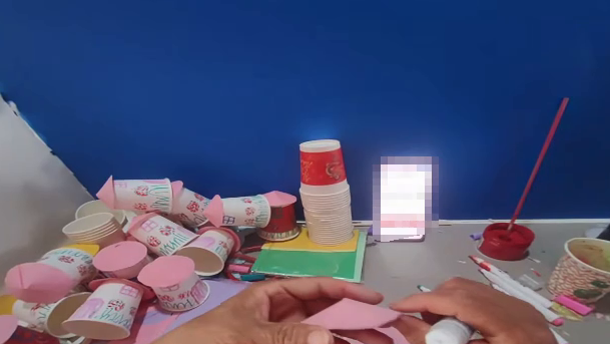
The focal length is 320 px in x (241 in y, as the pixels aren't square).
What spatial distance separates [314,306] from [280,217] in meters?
0.278

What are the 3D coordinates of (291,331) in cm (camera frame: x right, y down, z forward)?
(-0.8, 12.0, 16.0)

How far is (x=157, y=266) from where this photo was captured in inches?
14.60

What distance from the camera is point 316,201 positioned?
0.465 meters

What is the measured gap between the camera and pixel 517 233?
445mm

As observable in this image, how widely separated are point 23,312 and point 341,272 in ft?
1.358

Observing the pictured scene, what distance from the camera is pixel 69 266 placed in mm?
355

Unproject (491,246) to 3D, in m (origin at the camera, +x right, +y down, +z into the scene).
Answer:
(0.265, 0.137, 0.434)

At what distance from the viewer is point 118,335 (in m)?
0.316

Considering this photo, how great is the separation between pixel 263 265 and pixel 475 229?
0.348 metres

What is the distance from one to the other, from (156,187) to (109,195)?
0.058m

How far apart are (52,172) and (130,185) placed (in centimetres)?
17.2

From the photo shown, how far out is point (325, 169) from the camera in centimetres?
43.5

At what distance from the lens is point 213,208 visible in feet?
1.515

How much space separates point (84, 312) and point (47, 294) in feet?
0.172

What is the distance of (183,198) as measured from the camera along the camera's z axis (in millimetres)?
467

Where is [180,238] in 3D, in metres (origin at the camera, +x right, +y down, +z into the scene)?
(-0.169, 0.119, 0.420)

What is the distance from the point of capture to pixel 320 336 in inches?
6.03
